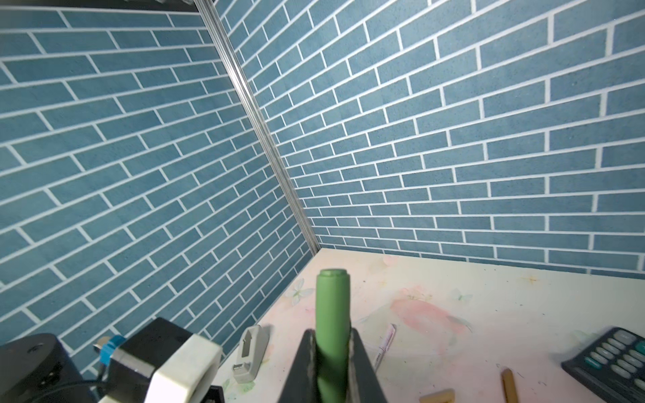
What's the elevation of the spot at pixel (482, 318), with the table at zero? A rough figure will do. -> roughly 0.00 m
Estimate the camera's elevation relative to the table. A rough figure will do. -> roughly 0.47 m
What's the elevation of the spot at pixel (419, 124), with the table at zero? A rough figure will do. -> roughly 0.36 m
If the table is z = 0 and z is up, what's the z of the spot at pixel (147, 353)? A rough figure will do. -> roughly 0.40 m
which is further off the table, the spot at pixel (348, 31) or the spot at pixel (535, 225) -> the spot at pixel (348, 31)
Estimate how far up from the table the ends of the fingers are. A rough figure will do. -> roughly 0.39 m
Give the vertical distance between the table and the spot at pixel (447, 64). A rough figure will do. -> roughly 0.45 m
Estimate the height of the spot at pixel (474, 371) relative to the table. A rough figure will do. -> roughly 0.00 m
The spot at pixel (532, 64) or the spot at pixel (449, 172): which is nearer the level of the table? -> the spot at pixel (449, 172)
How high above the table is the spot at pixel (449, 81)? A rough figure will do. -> roughly 0.42 m
